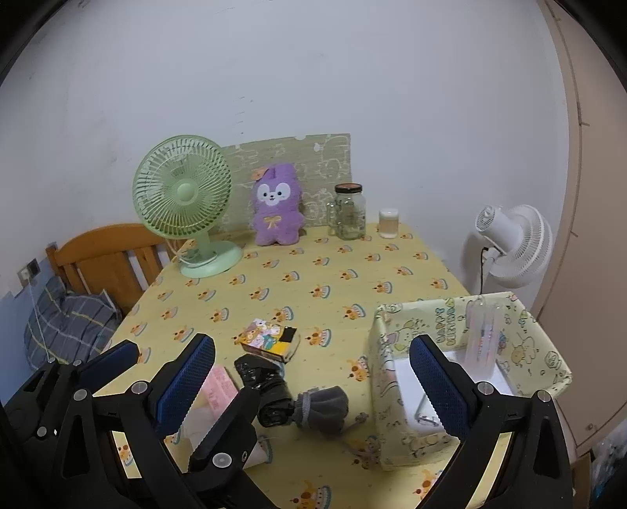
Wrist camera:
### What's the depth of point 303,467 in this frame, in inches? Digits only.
7.2

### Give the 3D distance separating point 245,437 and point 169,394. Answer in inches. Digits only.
1.6

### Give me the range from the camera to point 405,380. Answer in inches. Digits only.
10.0

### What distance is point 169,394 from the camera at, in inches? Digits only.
2.6

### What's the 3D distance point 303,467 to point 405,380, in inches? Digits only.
6.1

